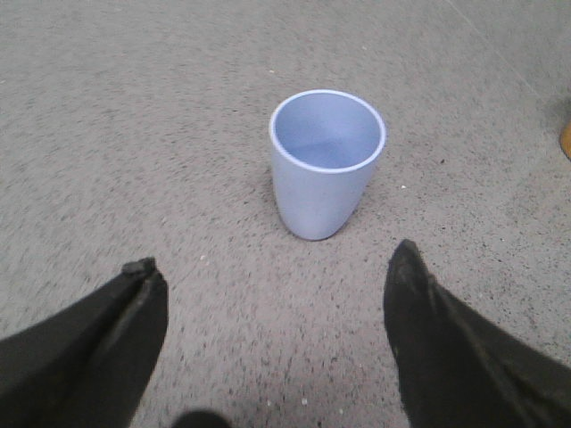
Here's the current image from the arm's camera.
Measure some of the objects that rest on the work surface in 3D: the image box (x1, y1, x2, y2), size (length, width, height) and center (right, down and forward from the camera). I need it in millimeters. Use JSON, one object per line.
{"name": "light blue cup", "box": [269, 89, 386, 240], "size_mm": [77, 76, 107], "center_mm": [26, -27, 335]}

